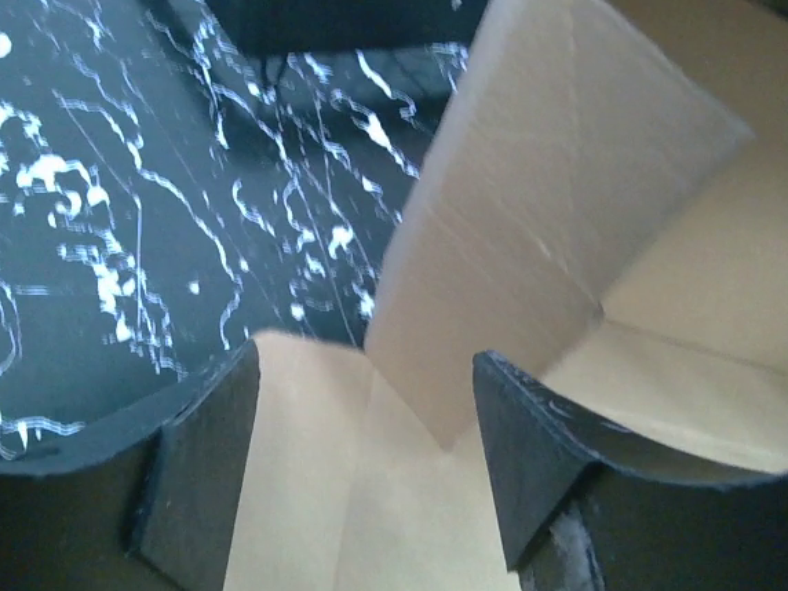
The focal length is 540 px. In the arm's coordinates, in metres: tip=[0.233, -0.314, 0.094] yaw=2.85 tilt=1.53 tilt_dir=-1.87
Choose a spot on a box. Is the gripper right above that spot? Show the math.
Box: pixel (605, 232)
Going straight down, the gripper lands at: (315, 465)
Error right in the image ≈ 0.043 m
Error up in the image ≈ 0.012 m
Image right, in the arm's axes = (cos(yaw), sin(yaw)) = (cos(2.85), sin(2.85)) = (-0.958, 0.287)
Image up, in the arm's axes = (-sin(yaw), cos(yaw)) = (-0.287, -0.958)
Move = error right * image right + error up * image up = 0.043 * (-0.958, 0.287) + 0.012 * (-0.287, -0.958) = (-0.045, 0.001) m
New position = tip + move = (0.233, -0.314) + (-0.045, 0.001) = (0.188, -0.313) m
Distance to move = sqrt((-0.045)^2 + 0.001^2) = 0.045 m
Lined up (within 0.02 m)? 0.045 >= 0.02, so no
